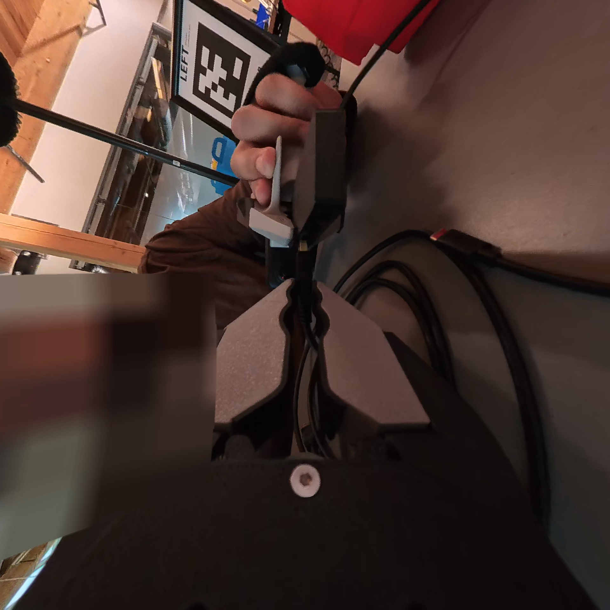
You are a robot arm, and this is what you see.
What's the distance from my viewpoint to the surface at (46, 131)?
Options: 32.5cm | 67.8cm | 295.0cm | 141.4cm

295.0cm

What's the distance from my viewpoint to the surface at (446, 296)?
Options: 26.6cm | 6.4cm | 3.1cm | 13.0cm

13.0cm

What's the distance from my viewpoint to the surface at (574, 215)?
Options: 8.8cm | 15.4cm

8.8cm

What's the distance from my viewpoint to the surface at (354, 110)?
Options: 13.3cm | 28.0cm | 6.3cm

28.0cm

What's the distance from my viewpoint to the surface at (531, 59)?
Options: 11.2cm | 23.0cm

11.2cm

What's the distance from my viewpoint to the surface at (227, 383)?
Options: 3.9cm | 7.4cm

7.4cm

